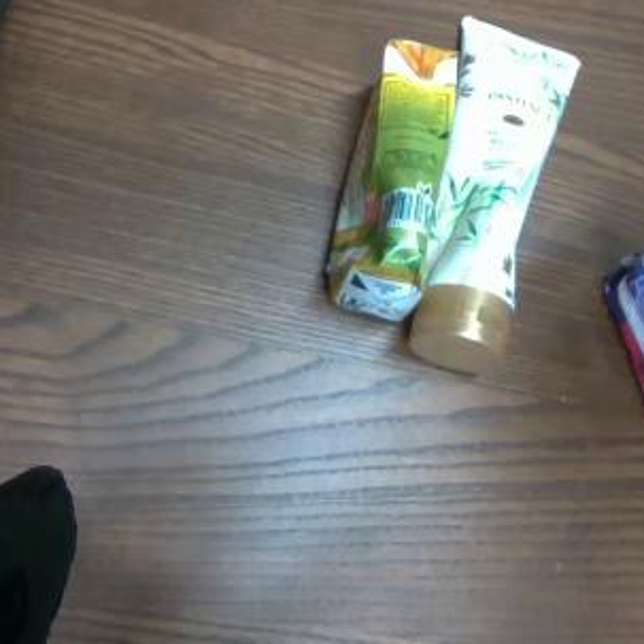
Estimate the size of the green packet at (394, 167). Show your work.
Actual span ≈ 13.9 cm
Endpoints: (368, 314), (417, 44)
Span in the image = √((417 - 368)² + (314 - 44)²) = 274 px
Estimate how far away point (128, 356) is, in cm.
32.0
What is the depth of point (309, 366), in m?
0.340
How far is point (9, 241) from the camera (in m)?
0.320
